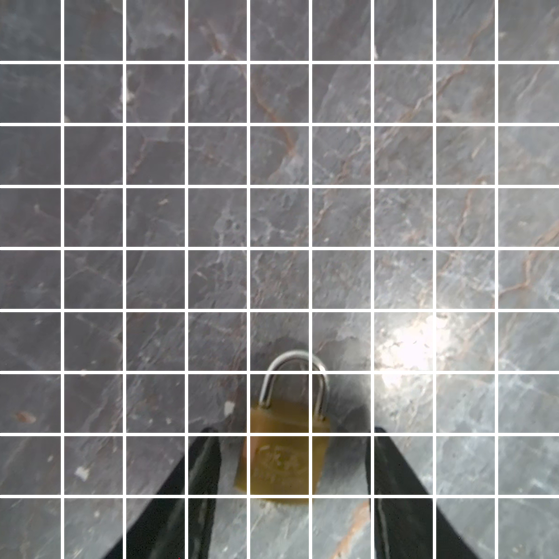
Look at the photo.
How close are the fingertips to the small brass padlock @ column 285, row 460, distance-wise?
6 millimetres
